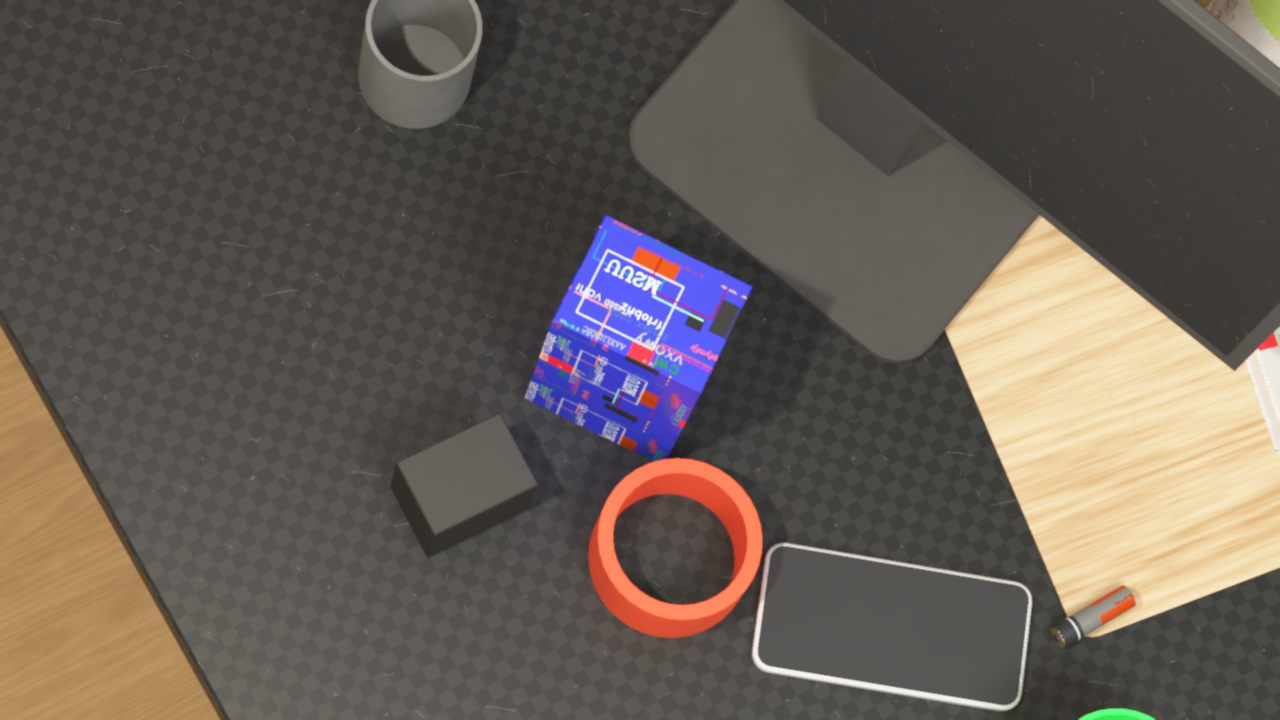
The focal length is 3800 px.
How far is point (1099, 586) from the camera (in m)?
2.196
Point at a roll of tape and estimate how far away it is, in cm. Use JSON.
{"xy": [703, 491], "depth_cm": 215.9}
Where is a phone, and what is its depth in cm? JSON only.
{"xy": [892, 627], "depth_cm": 216.6}
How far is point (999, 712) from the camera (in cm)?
216.8
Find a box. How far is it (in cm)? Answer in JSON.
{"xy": [635, 339], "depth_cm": 203.8}
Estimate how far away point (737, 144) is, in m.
2.233
